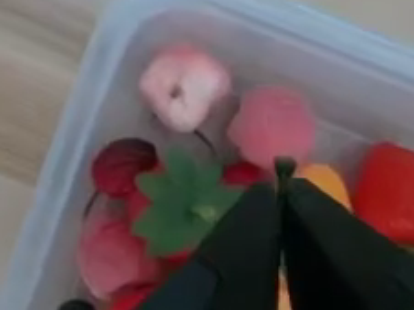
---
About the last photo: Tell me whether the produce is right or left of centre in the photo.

Right

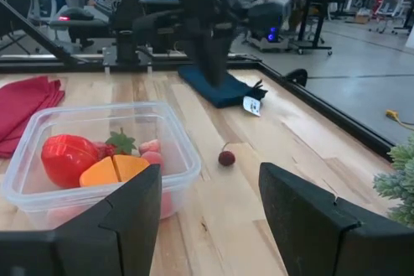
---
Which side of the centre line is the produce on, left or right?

Left

